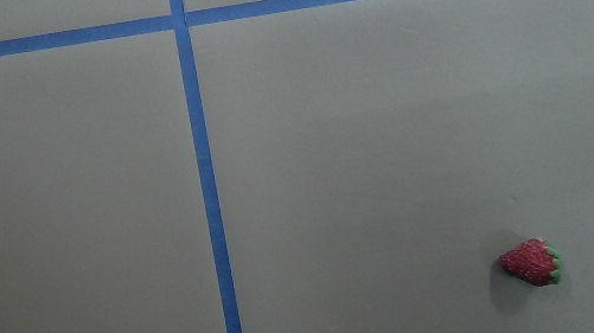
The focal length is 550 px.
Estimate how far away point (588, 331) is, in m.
0.383
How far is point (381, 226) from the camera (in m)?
0.376
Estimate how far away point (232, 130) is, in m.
0.372
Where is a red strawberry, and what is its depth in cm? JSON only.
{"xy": [535, 262], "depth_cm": 35.4}
